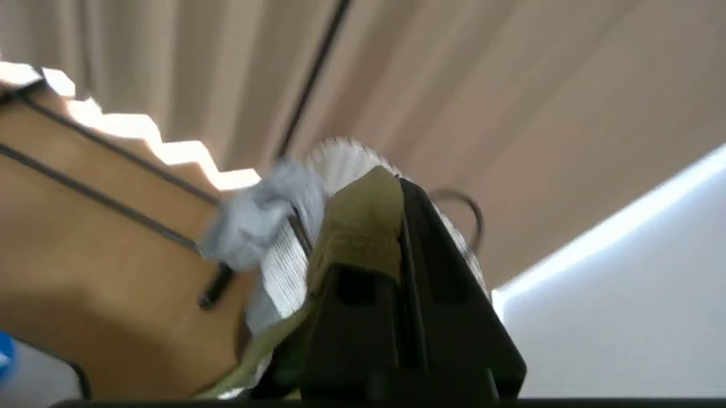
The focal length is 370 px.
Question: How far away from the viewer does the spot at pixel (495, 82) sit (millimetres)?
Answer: 811 mm

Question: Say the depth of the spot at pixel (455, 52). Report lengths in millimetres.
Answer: 771 mm

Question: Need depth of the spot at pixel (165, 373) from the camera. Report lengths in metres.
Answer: 0.722 m

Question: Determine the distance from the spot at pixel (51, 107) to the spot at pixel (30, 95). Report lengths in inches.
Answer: 2.1 in

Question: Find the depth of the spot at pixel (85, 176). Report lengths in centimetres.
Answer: 87.7 cm

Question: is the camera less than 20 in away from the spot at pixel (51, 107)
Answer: no

